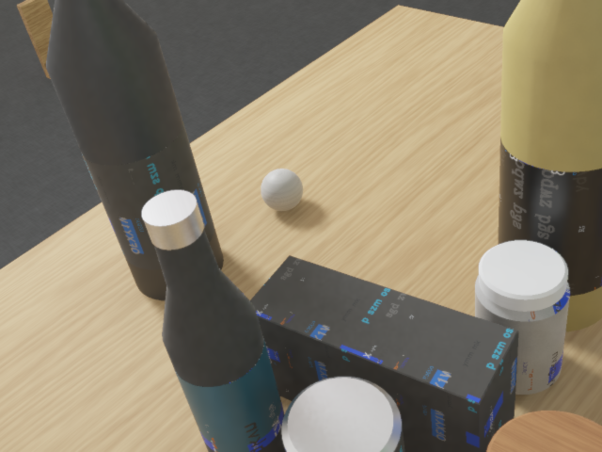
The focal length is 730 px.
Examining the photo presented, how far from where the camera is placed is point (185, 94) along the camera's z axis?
2.845m

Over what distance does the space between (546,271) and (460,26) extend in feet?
1.924

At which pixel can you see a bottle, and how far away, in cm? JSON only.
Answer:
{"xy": [213, 335], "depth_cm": 42.0}

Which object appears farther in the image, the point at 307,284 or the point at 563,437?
the point at 307,284

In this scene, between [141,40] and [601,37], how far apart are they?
311 mm

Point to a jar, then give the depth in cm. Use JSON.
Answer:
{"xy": [527, 306], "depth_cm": 47.7}

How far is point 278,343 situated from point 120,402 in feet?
0.525

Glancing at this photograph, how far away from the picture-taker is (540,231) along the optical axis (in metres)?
0.520

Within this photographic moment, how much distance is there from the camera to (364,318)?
495 mm

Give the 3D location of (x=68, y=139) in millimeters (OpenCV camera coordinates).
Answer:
(-878, -325, 2722)

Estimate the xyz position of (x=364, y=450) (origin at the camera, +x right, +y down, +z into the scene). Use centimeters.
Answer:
(3.3, 11.7, 38.4)

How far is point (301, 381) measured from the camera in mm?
535

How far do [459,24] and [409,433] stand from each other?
661 millimetres

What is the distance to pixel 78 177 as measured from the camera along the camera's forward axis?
2.511m

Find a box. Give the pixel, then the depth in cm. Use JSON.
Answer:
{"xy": [392, 350], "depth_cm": 47.0}

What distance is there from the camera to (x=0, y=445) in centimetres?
57.3

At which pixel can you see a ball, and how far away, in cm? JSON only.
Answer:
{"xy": [281, 189], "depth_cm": 71.6}

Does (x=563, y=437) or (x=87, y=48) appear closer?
(x=563, y=437)

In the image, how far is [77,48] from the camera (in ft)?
1.701

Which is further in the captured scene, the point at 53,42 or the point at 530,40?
the point at 53,42

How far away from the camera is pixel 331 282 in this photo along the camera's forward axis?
0.525m
